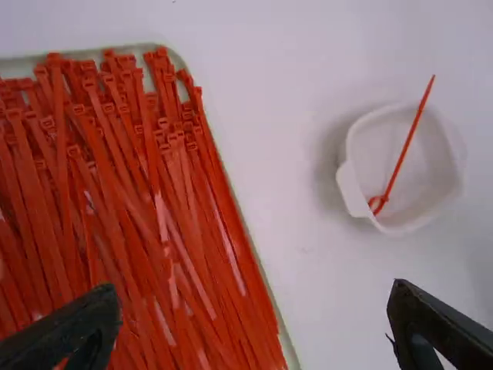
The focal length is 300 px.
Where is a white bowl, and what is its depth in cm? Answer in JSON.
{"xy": [428, 184], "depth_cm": 42.2}
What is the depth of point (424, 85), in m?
0.463
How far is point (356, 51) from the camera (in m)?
0.410
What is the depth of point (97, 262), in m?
0.232
